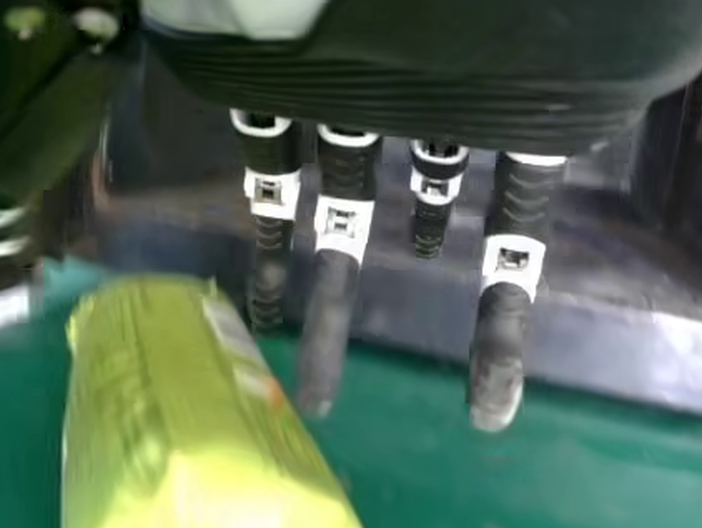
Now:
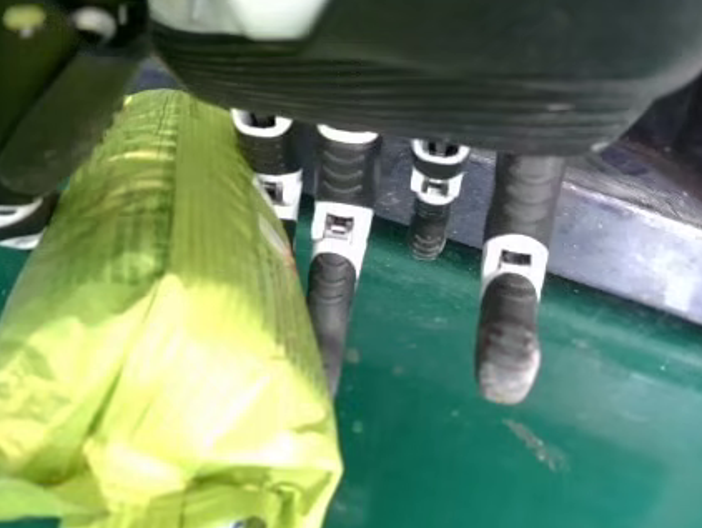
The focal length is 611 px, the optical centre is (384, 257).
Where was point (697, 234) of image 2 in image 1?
[674, 321]
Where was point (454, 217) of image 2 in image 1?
[438, 334]
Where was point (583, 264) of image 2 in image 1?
[564, 364]
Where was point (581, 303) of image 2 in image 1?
[568, 403]
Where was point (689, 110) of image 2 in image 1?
[670, 188]
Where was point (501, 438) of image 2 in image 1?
out of view
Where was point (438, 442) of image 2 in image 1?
out of view
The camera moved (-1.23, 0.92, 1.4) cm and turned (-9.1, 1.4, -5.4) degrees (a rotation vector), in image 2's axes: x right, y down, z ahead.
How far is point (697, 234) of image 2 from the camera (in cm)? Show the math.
In image 1: (674, 321)
Lens distortion: too large to triangulate
Depth by eye ≈ 20.6 cm
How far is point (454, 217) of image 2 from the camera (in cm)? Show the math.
In image 1: (438, 334)
Lens distortion: small
Corrected for the turn = (438, 334) rotated by (9.1, -1.4, 5.4) degrees = (420, 241)
Parallax in x = 420 - 454 = -34 px
Pixels from centre = 420 - 384 = 36 px
Depth = (focal length × move right - pixels from centre × move ahead) / parallax = (611 × (-1.23) - 36 × 1.4) / (-34) = (-751.53 - 50.4) / (-34) = -801.93 / (-34) = 23.6 cm
